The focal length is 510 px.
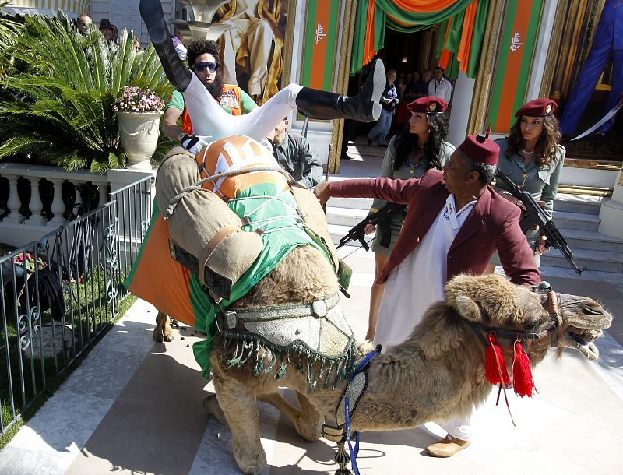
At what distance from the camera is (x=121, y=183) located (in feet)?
17.6

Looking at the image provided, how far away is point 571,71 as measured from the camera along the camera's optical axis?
8.93 m

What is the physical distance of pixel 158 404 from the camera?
357 centimetres

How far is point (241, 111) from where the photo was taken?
4.40m

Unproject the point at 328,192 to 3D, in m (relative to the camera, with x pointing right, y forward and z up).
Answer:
(0.11, 3.24, 0.29)

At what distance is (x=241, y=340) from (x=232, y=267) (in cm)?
41

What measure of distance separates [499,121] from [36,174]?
24.6 feet

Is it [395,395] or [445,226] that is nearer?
[395,395]

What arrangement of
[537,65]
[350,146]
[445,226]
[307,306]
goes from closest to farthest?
1. [307,306]
2. [445,226]
3. [537,65]
4. [350,146]

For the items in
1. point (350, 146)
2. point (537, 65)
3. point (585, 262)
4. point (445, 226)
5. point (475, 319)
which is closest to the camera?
point (475, 319)

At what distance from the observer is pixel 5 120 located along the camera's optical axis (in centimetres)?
629

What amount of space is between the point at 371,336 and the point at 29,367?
2.72 meters

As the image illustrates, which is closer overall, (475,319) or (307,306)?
(475,319)

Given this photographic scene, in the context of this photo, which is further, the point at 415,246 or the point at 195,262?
the point at 415,246

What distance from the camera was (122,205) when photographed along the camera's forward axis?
4.79 meters

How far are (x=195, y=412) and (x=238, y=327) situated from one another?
126cm

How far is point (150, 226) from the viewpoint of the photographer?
3.37 m

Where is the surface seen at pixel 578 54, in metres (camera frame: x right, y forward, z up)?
(4.65, 8.84, 3.18)

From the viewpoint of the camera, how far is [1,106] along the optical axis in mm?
6020

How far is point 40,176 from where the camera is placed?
231 inches

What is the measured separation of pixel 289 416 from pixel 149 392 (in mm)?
1069

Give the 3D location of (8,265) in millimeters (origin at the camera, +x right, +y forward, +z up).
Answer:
(-2777, 4660, -261)

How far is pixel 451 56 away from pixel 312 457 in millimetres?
9102
